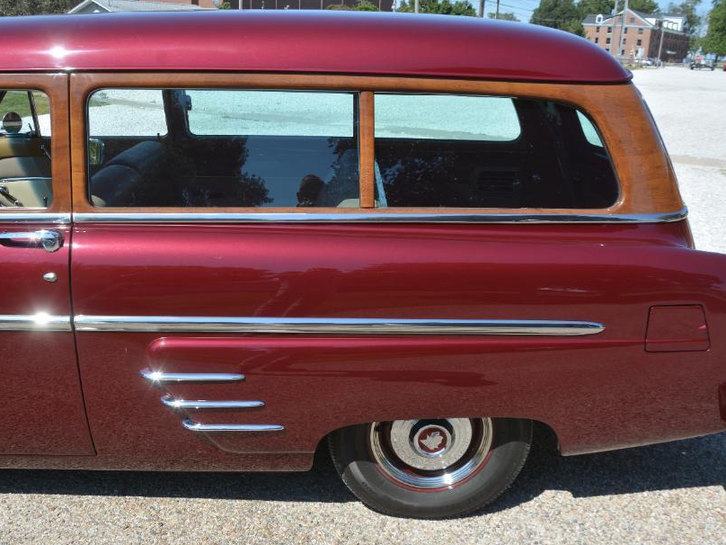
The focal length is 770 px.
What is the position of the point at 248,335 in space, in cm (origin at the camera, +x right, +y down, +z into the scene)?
(-37, 20, 247)

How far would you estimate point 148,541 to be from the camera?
107 inches

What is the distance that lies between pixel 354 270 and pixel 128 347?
77cm

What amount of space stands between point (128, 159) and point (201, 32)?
49 centimetres

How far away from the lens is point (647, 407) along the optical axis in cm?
260

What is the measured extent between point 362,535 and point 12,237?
157 cm

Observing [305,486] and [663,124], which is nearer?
[305,486]

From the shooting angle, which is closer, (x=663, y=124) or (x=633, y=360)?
(x=633, y=360)

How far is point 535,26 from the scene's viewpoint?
2.91 metres

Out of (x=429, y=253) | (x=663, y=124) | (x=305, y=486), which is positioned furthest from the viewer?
(x=663, y=124)

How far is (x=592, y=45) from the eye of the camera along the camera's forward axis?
8.81 ft

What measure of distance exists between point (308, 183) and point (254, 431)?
2.80ft

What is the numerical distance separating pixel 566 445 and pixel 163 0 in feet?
241

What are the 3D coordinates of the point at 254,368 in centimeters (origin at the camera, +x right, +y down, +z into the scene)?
(-35, 31, 250)

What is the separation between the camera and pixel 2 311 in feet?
8.02

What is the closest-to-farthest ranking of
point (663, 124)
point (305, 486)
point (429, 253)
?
point (429, 253)
point (305, 486)
point (663, 124)

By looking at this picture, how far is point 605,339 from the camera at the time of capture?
8.20 feet

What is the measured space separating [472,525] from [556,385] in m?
0.67

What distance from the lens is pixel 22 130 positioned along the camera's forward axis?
3453 mm

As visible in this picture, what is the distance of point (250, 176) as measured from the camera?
104 inches

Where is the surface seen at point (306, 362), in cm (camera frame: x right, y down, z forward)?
(-18, 29, 249)

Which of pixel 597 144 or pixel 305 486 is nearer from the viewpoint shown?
pixel 597 144

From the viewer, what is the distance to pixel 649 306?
2.48 meters
